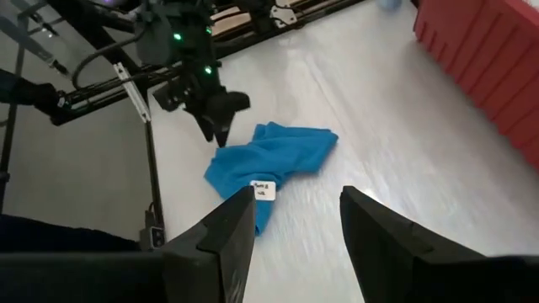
Q: If the hand keeps moving straight where it points, how far until the fingertips are level with the small white label at <264, 186> in cm? Number only.
A: 38.8
Q: Does the small white label at <264, 186> appear on the right-hand side relative to the gripper? Yes or no?
A: No
